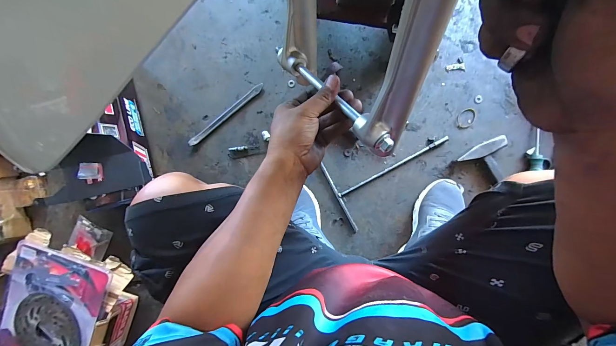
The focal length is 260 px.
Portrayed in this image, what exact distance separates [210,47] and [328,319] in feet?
2.344

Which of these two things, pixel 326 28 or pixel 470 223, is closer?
pixel 470 223

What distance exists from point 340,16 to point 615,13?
0.546 meters

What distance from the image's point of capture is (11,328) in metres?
0.624

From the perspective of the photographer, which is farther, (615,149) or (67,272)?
(67,272)

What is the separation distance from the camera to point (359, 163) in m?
0.673

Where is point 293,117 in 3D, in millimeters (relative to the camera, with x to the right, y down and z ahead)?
(-17, -64, 306)

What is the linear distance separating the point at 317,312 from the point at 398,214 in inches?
18.57

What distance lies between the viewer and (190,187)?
1.081ft

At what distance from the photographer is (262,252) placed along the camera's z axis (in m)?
0.292

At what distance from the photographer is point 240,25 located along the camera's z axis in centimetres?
70.4

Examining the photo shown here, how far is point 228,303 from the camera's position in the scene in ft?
0.876

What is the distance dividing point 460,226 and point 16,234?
1047mm

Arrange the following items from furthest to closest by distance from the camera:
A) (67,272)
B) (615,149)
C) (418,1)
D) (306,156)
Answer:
(67,272) > (306,156) > (418,1) > (615,149)

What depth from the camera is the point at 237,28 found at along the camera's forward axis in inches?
27.72

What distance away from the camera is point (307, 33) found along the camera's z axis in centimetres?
35.0

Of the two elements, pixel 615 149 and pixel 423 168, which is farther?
pixel 423 168

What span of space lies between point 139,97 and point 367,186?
0.660 meters

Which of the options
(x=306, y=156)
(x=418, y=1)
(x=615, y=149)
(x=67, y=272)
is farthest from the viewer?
(x=67, y=272)

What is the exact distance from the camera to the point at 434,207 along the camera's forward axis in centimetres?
60.3

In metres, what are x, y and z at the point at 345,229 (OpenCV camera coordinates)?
(0.097, 0.145, 0.677)

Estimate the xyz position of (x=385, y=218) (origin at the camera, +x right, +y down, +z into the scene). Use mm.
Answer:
(194, 115, 667)

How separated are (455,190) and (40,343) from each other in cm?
102.7
